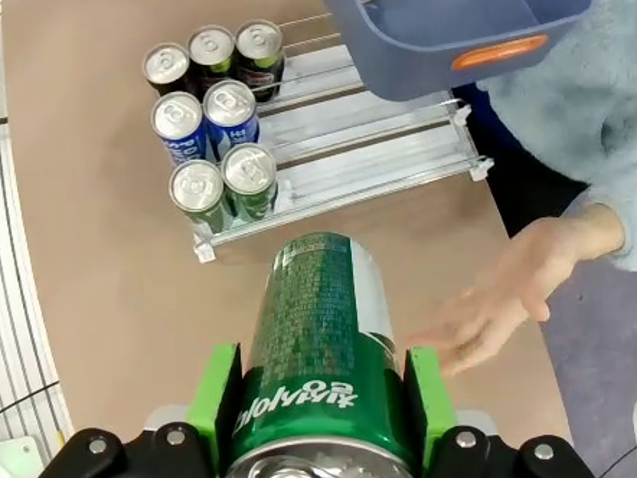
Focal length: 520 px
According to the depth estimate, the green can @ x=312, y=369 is 12.5 centimeters from the camera.
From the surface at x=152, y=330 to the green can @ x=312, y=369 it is 51.0 centimeters.
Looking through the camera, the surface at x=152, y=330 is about 59.0 centimeters away.
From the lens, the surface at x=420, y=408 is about 11.9 centimeters away.
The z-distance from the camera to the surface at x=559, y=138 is 59.5 centimeters.
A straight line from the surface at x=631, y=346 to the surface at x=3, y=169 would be 187.3 centimeters long.
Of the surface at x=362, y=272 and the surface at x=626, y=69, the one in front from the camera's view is the surface at x=362, y=272.
